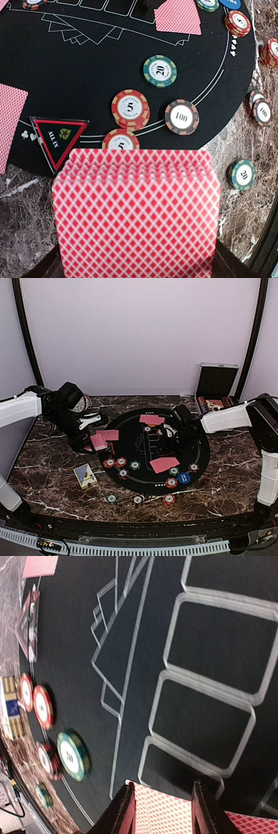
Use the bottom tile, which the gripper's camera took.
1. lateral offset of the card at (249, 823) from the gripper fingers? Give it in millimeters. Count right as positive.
40
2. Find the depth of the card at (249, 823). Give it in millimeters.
79
